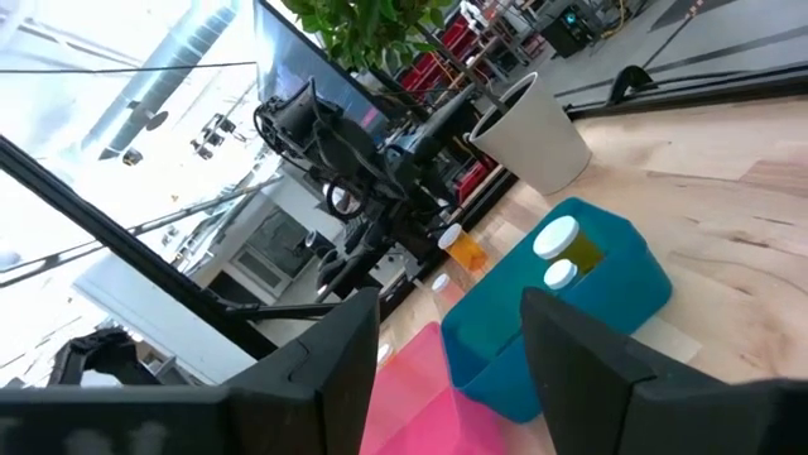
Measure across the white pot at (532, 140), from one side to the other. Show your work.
Real span ≈ 10.9 cm
Opposite edges: (507, 167), (564, 111)
Span in the image = √((564 − 507)² + (167 − 111)²) = 80 px
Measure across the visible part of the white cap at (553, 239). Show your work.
Real span ≈ 4.3 cm
Opposite edges: (539, 254), (573, 219)
Span in the image = √((573 − 539)² + (254 − 219)²) = 49 px
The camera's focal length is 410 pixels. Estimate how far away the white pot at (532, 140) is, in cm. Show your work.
Distance from the camera = focal length × real span / span in the image = 410 × 10.9 / 80 = 55.9 cm
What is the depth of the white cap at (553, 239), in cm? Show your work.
Distance from the camera = focal length × real span / span in the image = 410 × 4.3 / 49 = 36.0 cm
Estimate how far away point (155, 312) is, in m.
3.794
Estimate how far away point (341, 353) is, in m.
0.072
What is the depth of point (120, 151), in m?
3.786
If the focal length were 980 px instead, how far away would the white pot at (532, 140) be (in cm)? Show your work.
Distance from the camera = focal length × real span / span in the image = 980 × 10.9 / 80 = 133.5 cm
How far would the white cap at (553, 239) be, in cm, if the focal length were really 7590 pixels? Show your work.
Distance from the camera = focal length × real span / span in the image = 7590 × 4.3 / 49 = 666.1 cm
